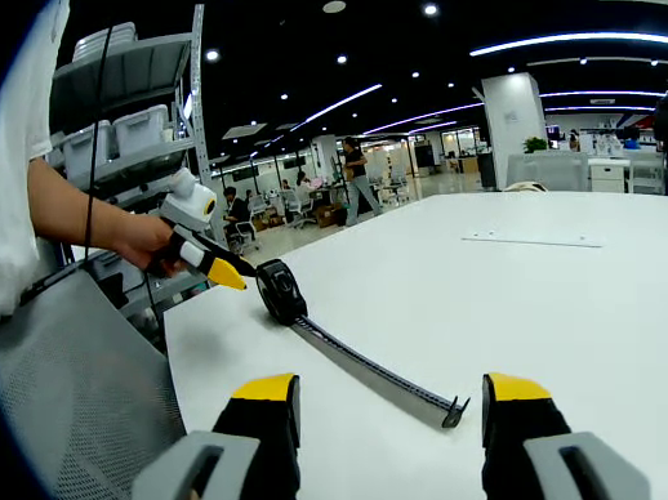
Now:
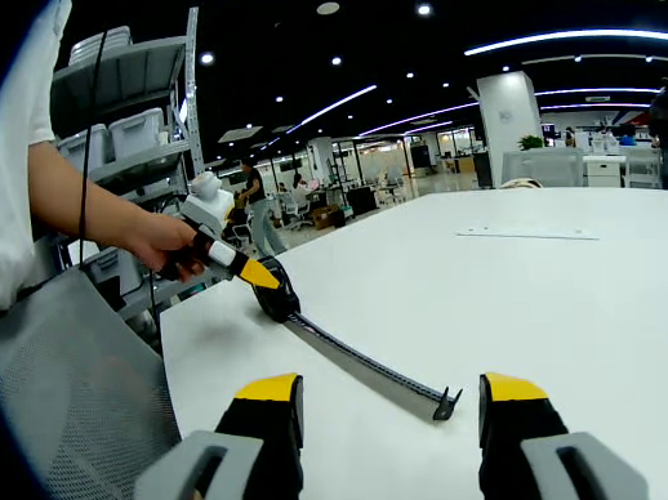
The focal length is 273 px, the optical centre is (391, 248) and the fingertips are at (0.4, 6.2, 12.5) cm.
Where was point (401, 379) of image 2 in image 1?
[410, 386]
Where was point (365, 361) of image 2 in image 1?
[373, 367]
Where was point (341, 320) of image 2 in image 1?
[343, 322]
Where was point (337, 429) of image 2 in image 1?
[341, 432]
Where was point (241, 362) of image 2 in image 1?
[246, 364]
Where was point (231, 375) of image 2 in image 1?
[235, 376]
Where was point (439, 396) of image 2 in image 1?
[448, 404]
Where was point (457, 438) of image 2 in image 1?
[463, 444]
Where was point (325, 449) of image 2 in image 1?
[329, 452]
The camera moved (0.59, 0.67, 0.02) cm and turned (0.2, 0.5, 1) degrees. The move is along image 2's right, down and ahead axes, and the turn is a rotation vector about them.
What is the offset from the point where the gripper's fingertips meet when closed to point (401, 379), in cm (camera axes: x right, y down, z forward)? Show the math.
Match in image 1: (410, 386)
Lens distortion: too large to triangulate
Depth ~ 20.1 cm
Right of the camera ~ 0.8 cm
Down from the camera ~ 10.5 cm
From the fingertips = (right, down, depth) - fingertips = (0.8, 10.5, 20.1) - (0.4, 6.2, 12.5) = (0.4, 4.3, 7.6) cm
If I closed now, would that point be between the fingertips? no
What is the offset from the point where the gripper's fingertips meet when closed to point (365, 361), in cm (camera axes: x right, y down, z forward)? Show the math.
Match in image 1: (373, 367)
Lens distortion: small
With the camera's turn undone = (373, 367) rotated by (-0.2, -0.5, -1) degrees = (373, 369)
Shift in x = 373 - 365 = 8 px, too small to triangulate
Depth ~ 22.8 cm
Right of the camera ~ -2.3 cm
Down from the camera ~ 10.1 cm
From the fingertips = (right, down, depth) - fingertips = (-2.3, 10.1, 22.8) - (0.4, 6.2, 12.5) = (-2.7, 3.9, 10.3) cm
If I closed now, would that point be between the fingertips? no
